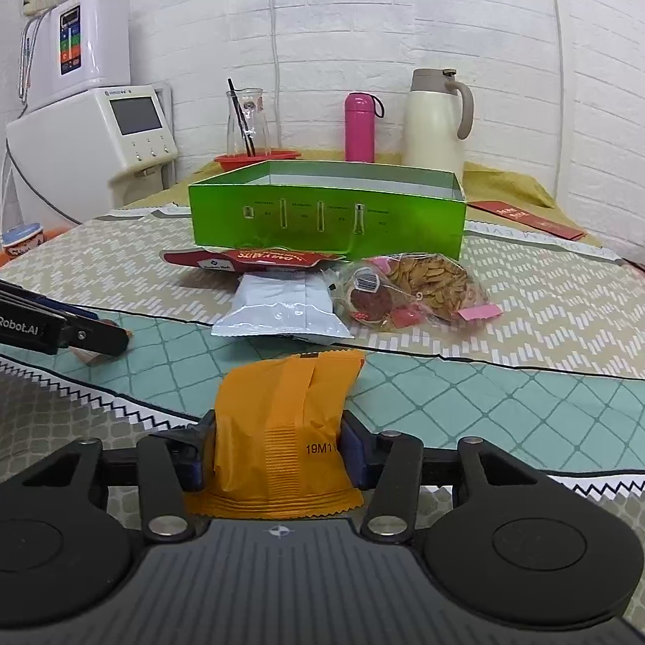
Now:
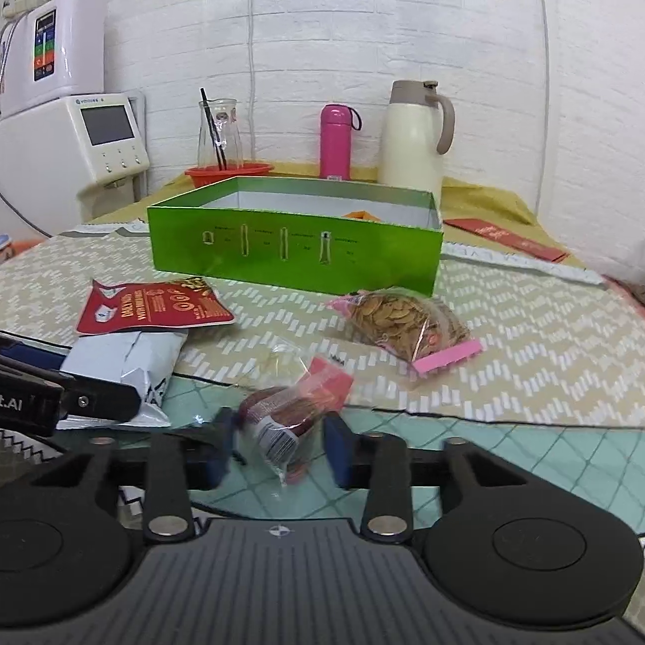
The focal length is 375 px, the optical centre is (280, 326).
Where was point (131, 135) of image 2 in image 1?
[159, 126]
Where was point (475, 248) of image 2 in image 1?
[496, 226]
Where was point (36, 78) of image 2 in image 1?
[63, 72]
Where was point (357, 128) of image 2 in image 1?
[380, 115]
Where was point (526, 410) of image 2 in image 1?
[548, 359]
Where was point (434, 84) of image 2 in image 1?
[453, 72]
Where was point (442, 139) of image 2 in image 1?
[462, 124]
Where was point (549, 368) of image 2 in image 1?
[567, 326]
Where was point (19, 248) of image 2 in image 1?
[51, 235]
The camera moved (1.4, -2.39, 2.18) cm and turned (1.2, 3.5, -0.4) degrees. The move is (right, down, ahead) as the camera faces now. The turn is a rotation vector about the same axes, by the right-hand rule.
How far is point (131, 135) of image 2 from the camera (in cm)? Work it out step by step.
Same point in image 1: (159, 126)
Lens distortion: too large to triangulate
Estimated depth ≈ 78.3 cm
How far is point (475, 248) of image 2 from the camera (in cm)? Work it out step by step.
Same point in image 1: (496, 226)
Lens distortion: too large to triangulate
Estimated depth ≈ 44.7 cm
